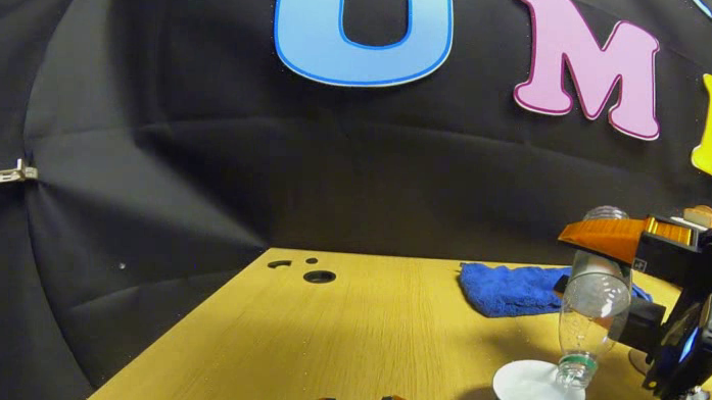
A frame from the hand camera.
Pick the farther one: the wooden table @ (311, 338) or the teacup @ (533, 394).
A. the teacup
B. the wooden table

B

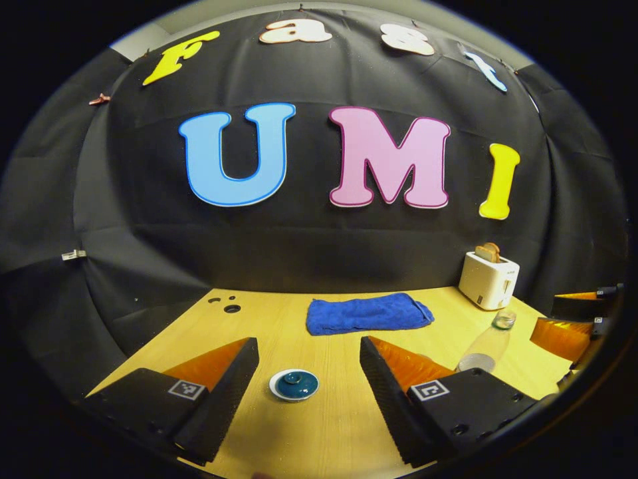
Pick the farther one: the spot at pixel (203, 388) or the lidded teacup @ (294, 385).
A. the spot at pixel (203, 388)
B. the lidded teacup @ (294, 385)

B

